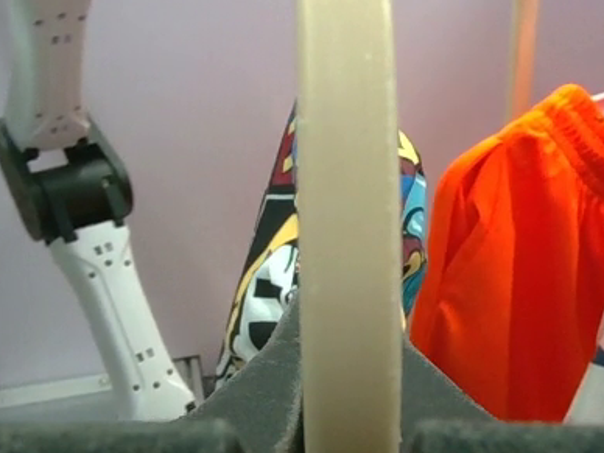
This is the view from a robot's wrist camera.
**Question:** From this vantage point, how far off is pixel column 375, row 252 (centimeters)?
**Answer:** 6.0 cm

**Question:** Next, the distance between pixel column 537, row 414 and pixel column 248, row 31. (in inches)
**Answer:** 21.1 in

